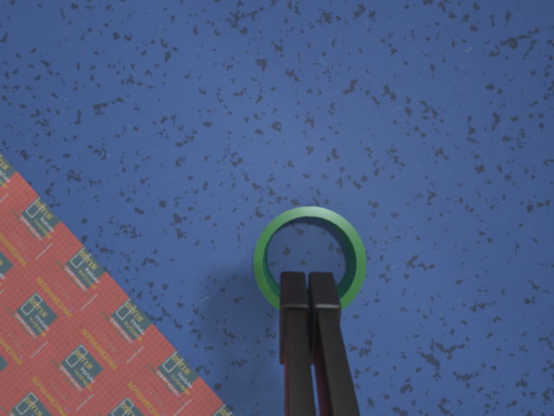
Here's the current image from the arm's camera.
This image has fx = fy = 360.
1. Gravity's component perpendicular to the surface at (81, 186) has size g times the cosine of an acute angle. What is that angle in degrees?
0
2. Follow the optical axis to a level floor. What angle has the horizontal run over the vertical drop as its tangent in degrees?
4
